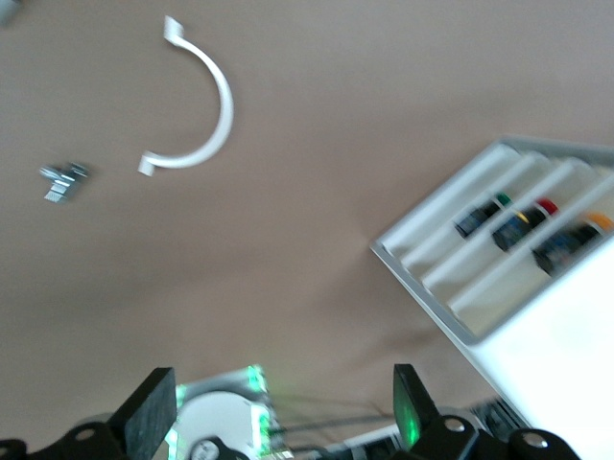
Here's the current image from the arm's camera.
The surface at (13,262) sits 523 mm from the camera.
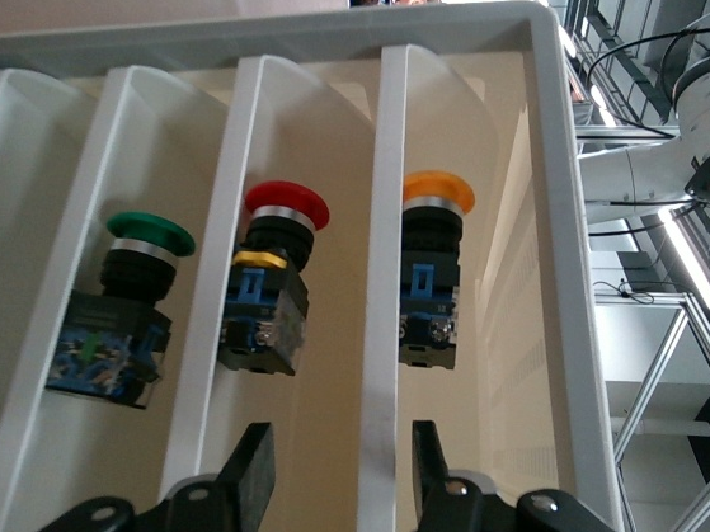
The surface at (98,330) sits 201 mm from the camera.
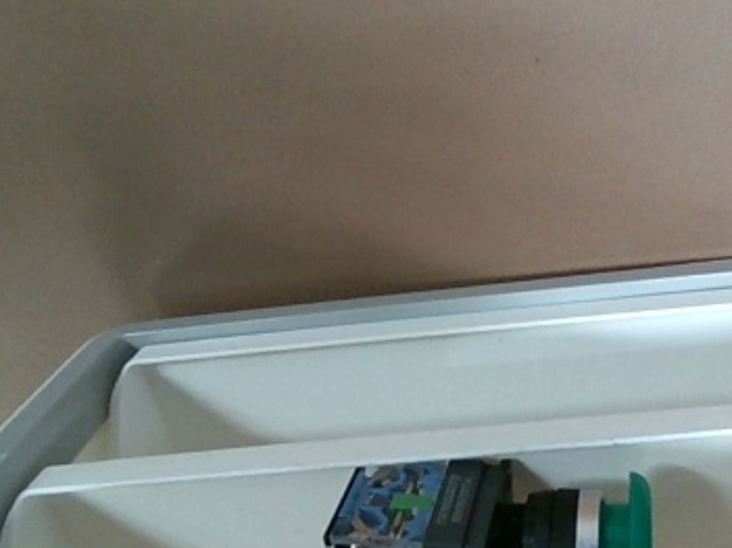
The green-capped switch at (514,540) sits 191 mm from the camera.
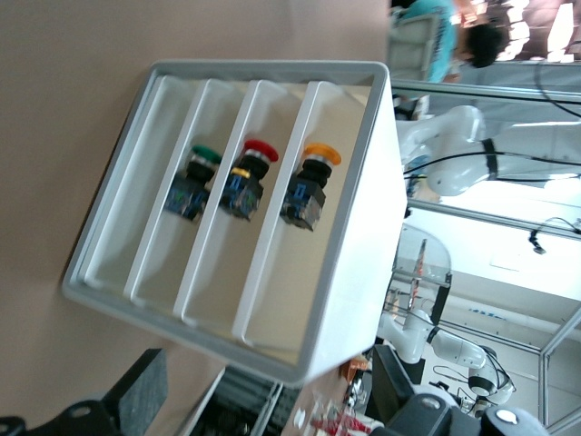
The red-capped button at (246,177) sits 344 mm from the camera.
